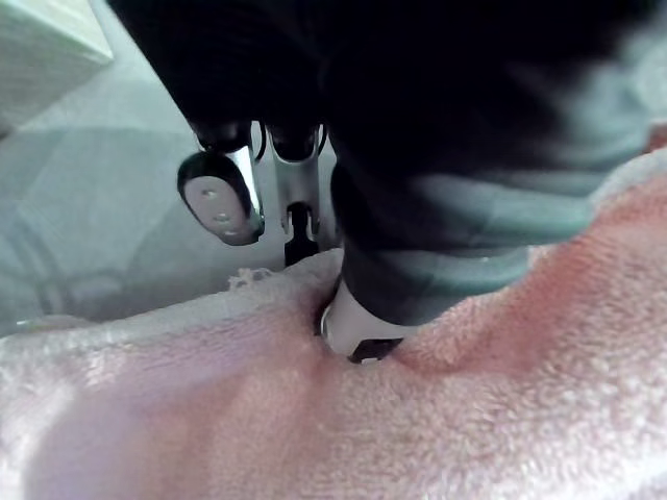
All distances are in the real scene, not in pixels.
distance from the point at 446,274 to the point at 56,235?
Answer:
185mm
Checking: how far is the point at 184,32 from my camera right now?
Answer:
61mm
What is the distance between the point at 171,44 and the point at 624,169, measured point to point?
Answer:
122mm
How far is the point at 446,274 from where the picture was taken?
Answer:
67mm
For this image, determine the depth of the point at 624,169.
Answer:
93mm
